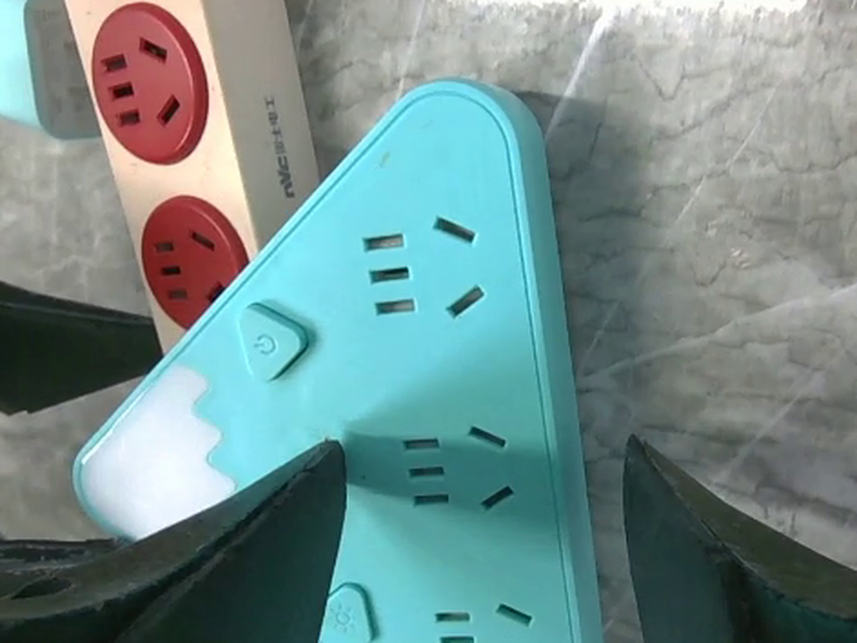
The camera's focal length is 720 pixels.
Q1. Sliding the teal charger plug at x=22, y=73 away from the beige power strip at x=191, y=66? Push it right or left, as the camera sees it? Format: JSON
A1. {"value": "left"}

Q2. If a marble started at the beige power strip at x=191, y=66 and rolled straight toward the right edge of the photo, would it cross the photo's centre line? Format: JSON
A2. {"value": "yes"}

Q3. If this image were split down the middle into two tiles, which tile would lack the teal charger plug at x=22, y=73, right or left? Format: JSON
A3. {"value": "right"}

